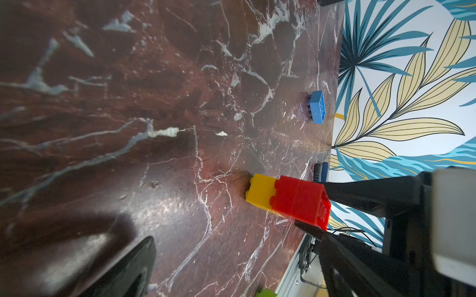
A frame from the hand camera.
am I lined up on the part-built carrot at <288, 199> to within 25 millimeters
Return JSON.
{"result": false}
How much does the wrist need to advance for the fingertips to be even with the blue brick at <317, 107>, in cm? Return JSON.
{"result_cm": 28.1}
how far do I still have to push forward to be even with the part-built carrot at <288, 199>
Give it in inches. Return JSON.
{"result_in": 2.0}
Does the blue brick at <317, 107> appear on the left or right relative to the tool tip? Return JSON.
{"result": "right"}
